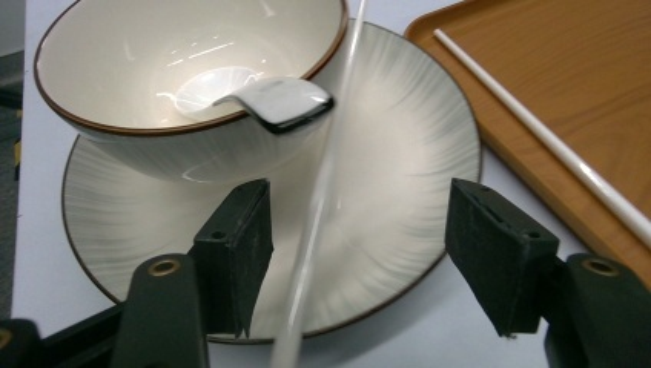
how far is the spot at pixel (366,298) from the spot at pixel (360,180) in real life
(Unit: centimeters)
about 6 centimeters
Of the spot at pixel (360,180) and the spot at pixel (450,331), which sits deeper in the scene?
the spot at pixel (360,180)
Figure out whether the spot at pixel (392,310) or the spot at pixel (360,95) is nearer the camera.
the spot at pixel (392,310)
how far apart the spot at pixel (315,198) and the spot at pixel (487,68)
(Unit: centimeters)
about 14 centimeters
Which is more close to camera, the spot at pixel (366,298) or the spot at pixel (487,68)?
the spot at pixel (366,298)
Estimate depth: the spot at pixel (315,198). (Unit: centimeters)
about 16 centimeters
